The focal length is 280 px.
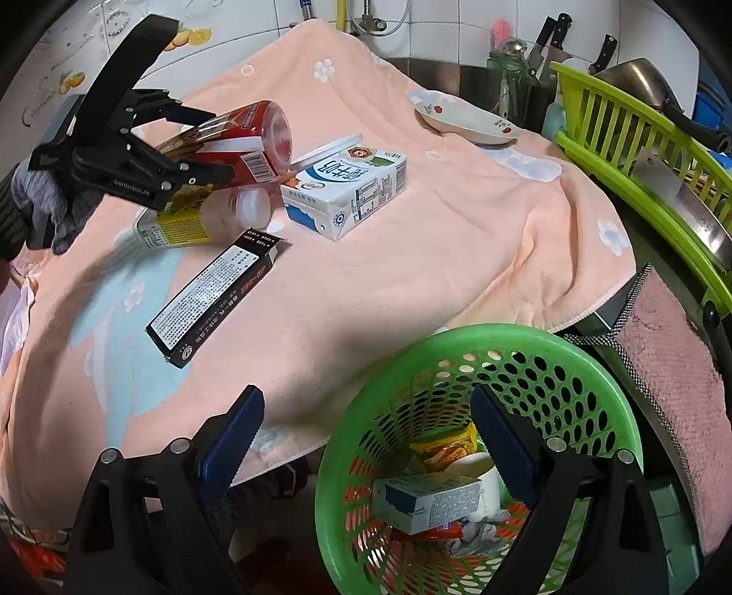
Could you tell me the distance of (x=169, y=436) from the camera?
0.14m

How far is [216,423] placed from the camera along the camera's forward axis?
0.262 feet

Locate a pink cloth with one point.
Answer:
[677, 366]

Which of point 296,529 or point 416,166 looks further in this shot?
point 296,529

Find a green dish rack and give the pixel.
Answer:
[641, 137]

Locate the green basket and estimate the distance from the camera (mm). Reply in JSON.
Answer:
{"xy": [481, 334], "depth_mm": 210}

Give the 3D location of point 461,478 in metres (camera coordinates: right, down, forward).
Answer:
(0.106, 0.184, 0.259)

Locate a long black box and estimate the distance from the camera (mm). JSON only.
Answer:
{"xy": [215, 298], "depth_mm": 179}

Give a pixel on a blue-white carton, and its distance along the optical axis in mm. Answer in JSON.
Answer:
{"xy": [426, 501], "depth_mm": 201}

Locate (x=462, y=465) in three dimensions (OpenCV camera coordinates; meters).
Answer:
(0.129, 0.204, 0.319)

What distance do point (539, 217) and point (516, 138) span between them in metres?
0.25

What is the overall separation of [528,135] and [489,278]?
0.37 m

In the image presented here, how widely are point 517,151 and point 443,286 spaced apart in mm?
312

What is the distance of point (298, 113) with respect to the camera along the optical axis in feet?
1.21

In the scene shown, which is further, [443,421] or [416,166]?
[443,421]

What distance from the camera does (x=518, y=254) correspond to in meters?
0.21

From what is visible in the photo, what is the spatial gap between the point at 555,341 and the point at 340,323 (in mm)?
180

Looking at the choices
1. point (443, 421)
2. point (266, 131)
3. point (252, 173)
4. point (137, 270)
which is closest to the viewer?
point (266, 131)

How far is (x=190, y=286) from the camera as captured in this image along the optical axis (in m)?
0.19

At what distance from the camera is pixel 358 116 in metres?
0.35

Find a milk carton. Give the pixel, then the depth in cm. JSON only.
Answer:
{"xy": [348, 192], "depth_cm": 20.6}

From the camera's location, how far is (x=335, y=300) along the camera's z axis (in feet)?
0.64

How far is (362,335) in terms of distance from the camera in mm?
183
